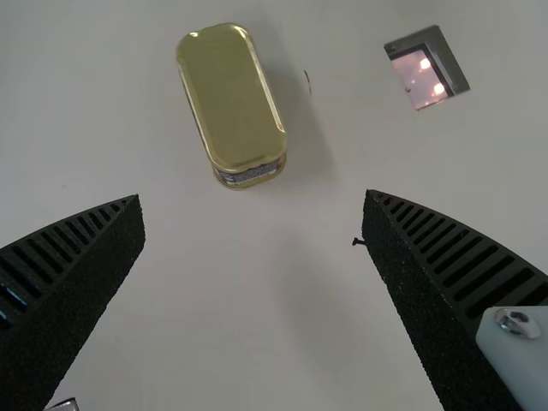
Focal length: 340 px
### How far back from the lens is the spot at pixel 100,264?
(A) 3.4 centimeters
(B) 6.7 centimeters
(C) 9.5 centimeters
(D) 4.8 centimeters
C

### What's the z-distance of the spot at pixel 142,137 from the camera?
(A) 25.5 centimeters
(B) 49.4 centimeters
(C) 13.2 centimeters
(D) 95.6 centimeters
A

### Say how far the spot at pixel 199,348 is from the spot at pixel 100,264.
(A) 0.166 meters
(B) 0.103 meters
A

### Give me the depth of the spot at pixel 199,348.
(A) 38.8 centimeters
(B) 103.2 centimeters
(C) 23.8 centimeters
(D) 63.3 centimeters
C

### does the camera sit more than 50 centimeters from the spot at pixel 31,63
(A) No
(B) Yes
A

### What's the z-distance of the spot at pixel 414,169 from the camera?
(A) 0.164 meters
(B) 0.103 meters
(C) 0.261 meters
C

